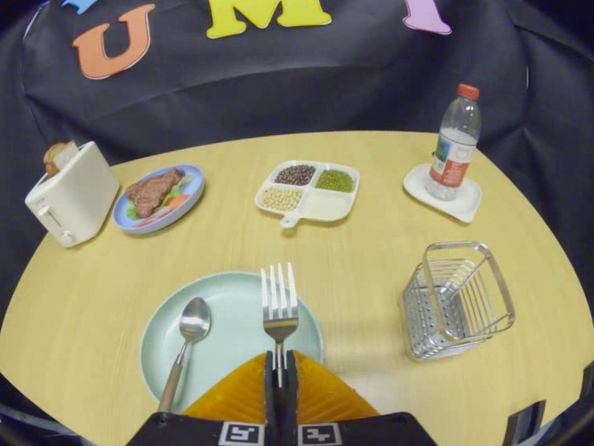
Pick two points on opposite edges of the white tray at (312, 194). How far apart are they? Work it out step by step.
Real size ~ 16.5 cm
Opposite edges: (256, 194), (356, 194)
Size in pixels = 356 - 256 = 100 px
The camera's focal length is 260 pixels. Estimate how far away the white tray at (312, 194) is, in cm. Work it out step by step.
Distance from the camera = focal length * real size / size in pixels = 260 * 16.5 / 100 = 42.9 cm
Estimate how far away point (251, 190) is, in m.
0.464
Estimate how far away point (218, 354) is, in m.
0.247
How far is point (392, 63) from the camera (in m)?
0.535
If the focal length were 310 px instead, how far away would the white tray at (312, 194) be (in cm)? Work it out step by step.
Distance from the camera = focal length * real size / size in pixels = 310 * 16.5 / 100 = 51.1 cm
